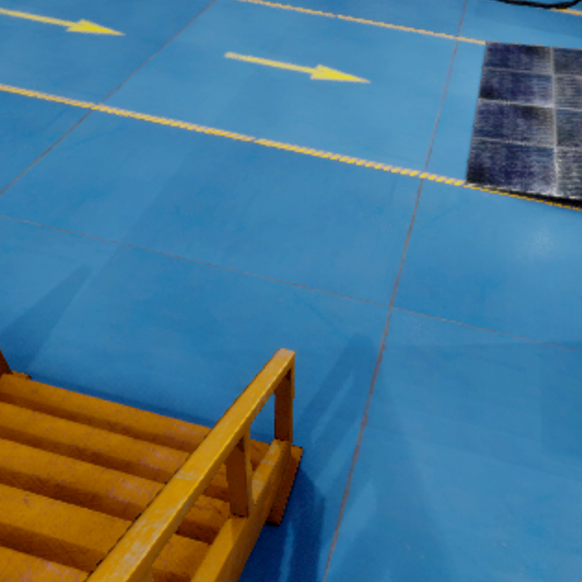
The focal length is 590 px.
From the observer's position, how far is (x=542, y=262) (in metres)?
5.59

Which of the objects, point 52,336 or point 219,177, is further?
point 219,177

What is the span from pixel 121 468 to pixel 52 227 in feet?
9.55

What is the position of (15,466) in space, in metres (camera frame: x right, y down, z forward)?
(-1.52, 0.97, 3.56)

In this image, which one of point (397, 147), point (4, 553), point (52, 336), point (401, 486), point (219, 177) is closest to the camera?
point (4, 553)

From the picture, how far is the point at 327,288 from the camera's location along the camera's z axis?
17.5ft

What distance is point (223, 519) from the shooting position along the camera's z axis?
132 inches

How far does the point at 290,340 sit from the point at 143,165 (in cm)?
283

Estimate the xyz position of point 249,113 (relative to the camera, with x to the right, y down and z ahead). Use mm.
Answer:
(-488, -2205, 7280)

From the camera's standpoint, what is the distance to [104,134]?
22.6ft

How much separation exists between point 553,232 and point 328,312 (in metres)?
2.63

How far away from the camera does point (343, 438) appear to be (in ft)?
14.2

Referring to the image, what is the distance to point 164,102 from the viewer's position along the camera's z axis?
24.3 feet

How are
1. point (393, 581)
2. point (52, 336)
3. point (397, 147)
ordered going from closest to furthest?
point (393, 581)
point (52, 336)
point (397, 147)

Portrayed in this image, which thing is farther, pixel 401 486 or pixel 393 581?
pixel 401 486

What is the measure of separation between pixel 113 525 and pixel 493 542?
92.4 inches

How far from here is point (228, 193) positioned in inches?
244

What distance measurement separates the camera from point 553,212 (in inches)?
241

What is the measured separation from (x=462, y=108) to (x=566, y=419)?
4.62 metres

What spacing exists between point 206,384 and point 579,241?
3960 millimetres

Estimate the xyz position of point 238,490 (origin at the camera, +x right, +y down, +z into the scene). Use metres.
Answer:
(-0.24, 0.94, 2.92)

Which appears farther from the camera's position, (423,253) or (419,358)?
(423,253)

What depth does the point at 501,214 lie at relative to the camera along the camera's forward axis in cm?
608
